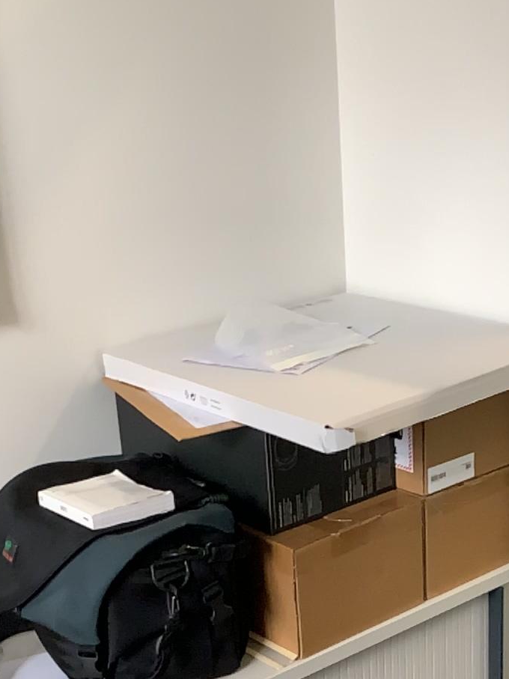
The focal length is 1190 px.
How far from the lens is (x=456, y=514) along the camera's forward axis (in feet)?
5.91

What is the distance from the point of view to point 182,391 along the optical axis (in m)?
1.69

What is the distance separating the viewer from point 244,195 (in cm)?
203

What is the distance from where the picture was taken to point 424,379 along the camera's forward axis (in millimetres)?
1626

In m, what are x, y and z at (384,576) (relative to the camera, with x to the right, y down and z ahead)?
(0.19, 0.35, 1.74)

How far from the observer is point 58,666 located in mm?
1598

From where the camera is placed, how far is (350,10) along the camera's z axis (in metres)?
2.04

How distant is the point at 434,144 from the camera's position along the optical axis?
195 centimetres

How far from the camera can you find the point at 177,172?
1.94 metres

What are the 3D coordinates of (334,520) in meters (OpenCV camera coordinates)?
(0.11, 0.25, 1.66)

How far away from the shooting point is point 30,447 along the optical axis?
1842mm
